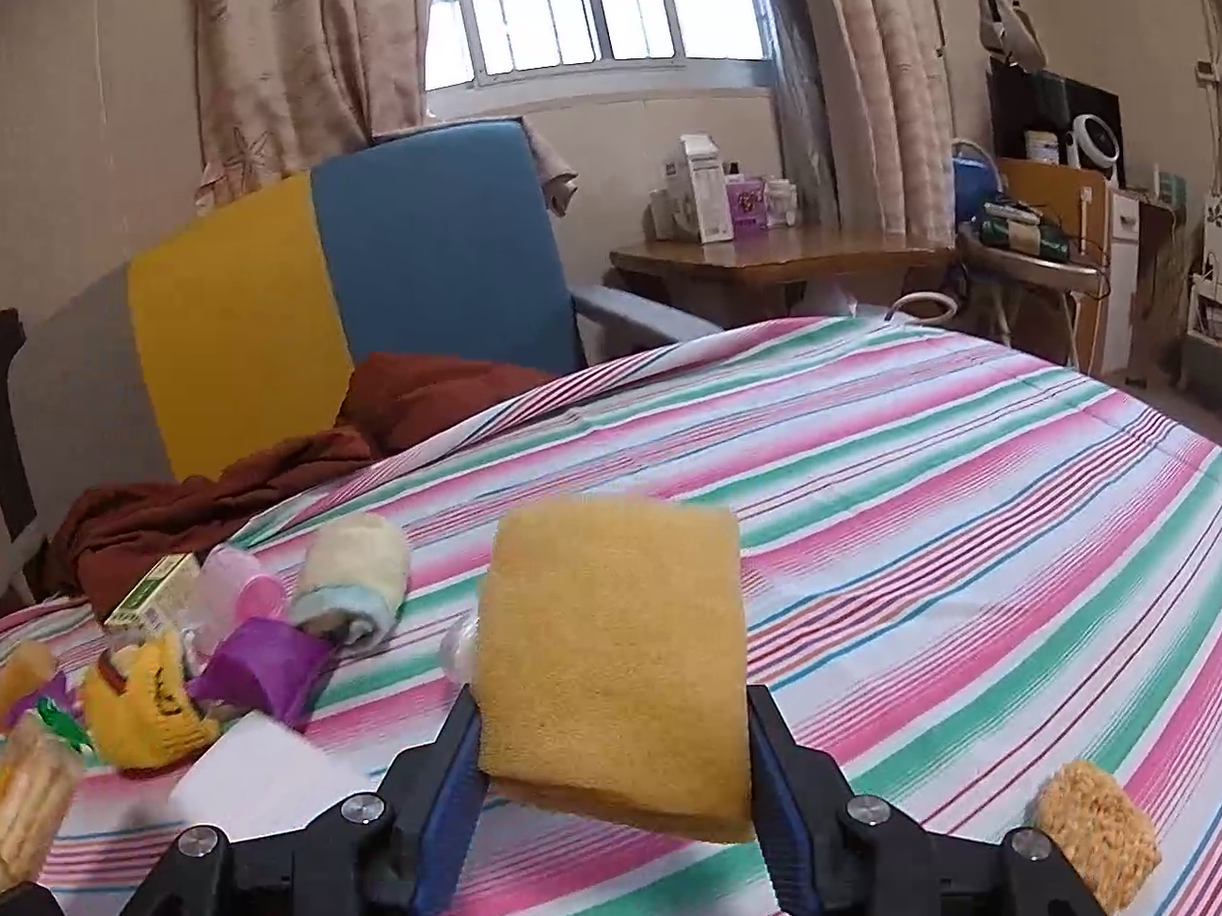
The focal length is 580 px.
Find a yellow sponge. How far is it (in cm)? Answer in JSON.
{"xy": [618, 658], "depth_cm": 10.9}
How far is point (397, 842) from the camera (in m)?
0.073
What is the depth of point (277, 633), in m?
0.221
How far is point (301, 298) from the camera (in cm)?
77.7
